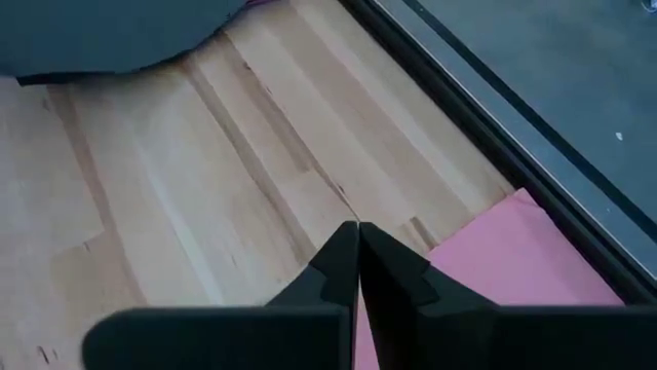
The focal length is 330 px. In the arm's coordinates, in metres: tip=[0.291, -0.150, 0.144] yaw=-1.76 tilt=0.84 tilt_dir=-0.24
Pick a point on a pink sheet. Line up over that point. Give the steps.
Pink sheet: pixel (513, 256)
Where the gripper would land: (327, 306)
Error right in the picture ≈ 0.154 m
Error up in the picture ≈ 0.042 m
Picture right, in the arm's axes = (cos(yaw), sin(yaw)) = (cos(-1.76), sin(-1.76)) = (-0.188, -0.982)
Picture up, in the arm's axes = (-sin(yaw), cos(yaw)) = (0.982, -0.188)
Move = error right × picture right + error up × picture up = 0.154 × (-0.188, -0.982) + 0.042 × (0.982, -0.188) = (0.012, -0.159) m
Goal = tip + move = (0.291, -0.150) + (0.012, -0.159) = (0.303, -0.309) m
Distance to move = √(0.012² + (-0.159)²) = 0.159 m
Lined up before the move (within 0.02 m)? 0.159 ≥ 0.02, so no
